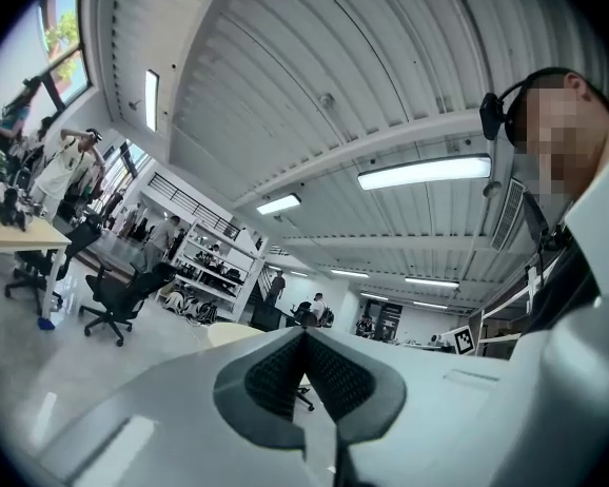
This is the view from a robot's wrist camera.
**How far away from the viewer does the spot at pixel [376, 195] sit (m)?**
2.089 m

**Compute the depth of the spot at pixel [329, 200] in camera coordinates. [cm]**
264.4 cm

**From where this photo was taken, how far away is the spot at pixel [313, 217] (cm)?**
337.2 cm

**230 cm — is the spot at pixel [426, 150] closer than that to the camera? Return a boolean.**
true

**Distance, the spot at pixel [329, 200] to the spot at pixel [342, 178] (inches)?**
23.7 in

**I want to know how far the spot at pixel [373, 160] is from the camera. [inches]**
63.6 in

